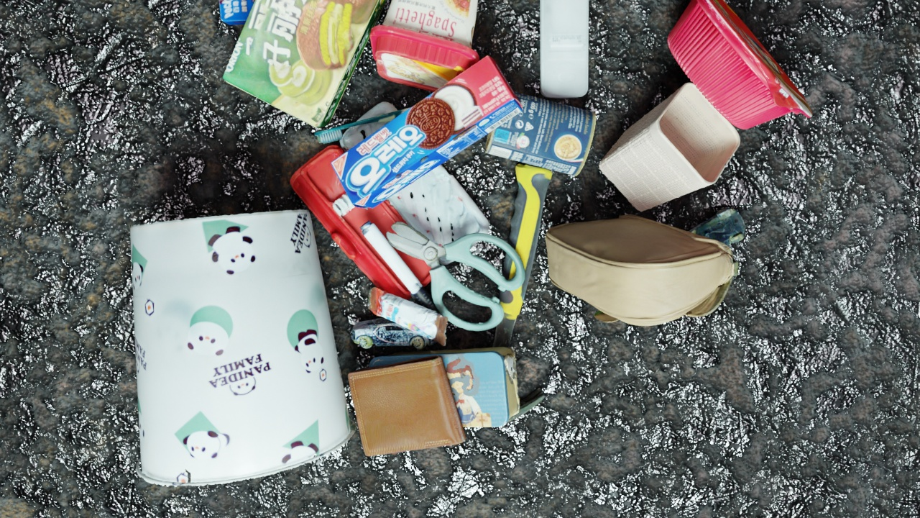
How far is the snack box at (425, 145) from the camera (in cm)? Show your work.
Endpoints: (334, 207), (512, 90)
True size ≈ 22.8 cm
Apparent size = √((512 − 334)² + (207 − 90)²) = 213 px
Focal length ≈ 660 px
Depth = focal length × true size ÷ apparent size = 660 × 22.8 ÷ 213 = 70.6 cm
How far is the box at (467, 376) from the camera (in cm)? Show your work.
Endpoints: (368, 365), (515, 358)
True size ≈ 17.4 cm
Apparent size = √((515 − 368)² + (365 − 358)²) = 147 px
Depth = focal length × true size ÷ apparent size = 660 × 17.4 ÷ 147 = 78.1 cm
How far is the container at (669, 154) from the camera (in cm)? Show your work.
Endpoints: (625, 198), (719, 112)
True size ≈ 14.1 cm
Apparent size = √((719 − 625)² + (198 − 112)²) = 127 px
Depth = focal length × true size ÷ apparent size = 660 × 14.1 ÷ 127 = 73.3 cm
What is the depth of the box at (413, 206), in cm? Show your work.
Endpoints: (299, 168), (423, 299)
True size ≈ 21.4 cm
Apparent size = √((423 − 299)² + (299 − 168)²) = 180 px
Depth = focal length × true size ÷ apparent size = 660 × 21.4 ÷ 180 = 78.5 cm
